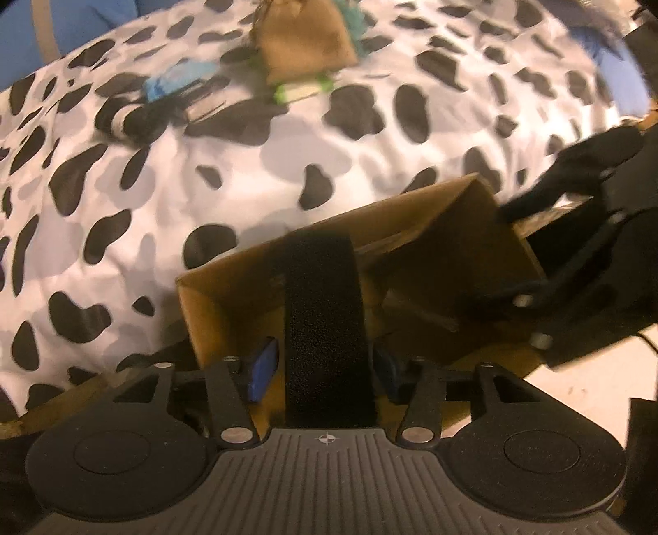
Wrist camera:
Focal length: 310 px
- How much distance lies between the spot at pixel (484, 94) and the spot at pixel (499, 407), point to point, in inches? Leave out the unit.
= 16
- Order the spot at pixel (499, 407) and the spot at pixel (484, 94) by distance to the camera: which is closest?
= spot at pixel (499, 407)
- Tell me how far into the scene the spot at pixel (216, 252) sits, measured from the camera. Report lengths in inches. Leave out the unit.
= 9
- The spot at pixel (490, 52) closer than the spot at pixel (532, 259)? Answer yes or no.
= No
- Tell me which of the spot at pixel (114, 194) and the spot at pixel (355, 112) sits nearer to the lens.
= spot at pixel (114, 194)
